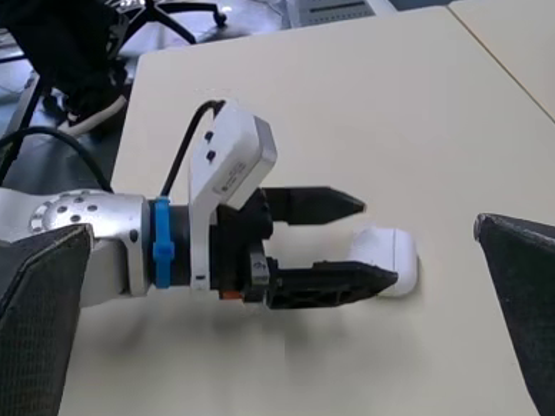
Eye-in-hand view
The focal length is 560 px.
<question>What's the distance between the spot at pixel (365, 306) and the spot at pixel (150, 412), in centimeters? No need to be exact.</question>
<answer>14 centimeters</answer>
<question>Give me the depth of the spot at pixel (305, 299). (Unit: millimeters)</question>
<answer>330 millimeters</answer>
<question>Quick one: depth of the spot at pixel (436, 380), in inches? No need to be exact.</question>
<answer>13 inches</answer>
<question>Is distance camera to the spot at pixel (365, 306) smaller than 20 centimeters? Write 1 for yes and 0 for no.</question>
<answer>0</answer>
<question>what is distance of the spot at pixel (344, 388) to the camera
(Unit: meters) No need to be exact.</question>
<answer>0.32 meters</answer>
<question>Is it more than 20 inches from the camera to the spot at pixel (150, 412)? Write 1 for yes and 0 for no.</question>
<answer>0</answer>
